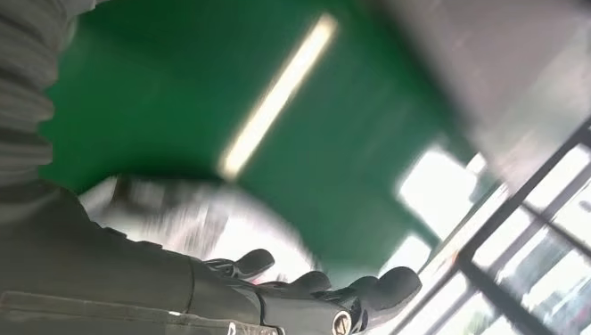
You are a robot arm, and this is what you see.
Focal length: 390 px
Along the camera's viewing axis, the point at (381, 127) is 44.3 centimetres out.
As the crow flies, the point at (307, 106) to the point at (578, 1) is 26.6 centimetres.
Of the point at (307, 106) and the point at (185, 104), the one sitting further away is the point at (307, 106).
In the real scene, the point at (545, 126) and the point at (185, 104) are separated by 53.3 centimetres, point to point.
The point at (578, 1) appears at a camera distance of 34.1 centimetres.
